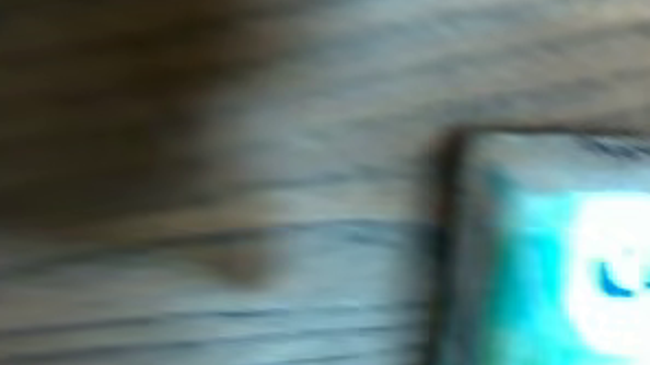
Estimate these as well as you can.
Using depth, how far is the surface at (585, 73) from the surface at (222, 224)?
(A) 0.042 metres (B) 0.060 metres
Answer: (B)
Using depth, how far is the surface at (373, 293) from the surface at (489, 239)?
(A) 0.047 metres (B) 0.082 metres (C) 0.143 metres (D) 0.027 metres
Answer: (D)
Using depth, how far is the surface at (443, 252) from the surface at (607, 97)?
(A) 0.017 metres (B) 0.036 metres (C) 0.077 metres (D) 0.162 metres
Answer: (B)
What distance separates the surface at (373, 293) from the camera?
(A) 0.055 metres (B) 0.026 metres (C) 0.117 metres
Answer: (C)
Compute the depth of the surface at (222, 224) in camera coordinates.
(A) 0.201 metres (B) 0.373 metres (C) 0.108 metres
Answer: (C)
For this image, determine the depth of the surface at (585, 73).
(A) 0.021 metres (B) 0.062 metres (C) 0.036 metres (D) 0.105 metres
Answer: (D)
